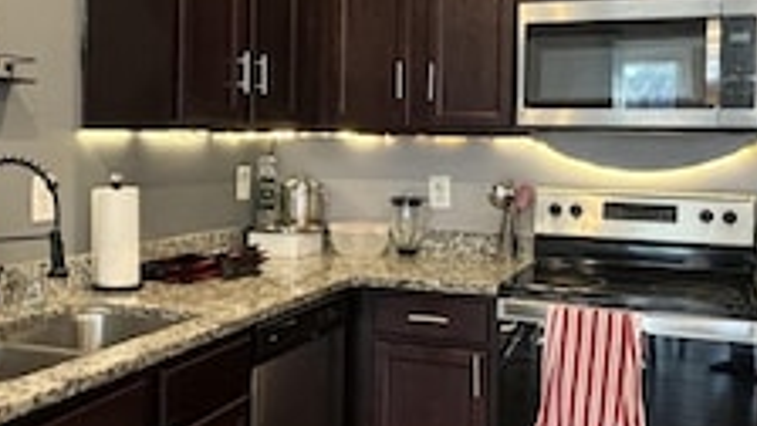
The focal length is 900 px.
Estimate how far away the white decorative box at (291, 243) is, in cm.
360.1
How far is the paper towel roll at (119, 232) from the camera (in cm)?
277.5
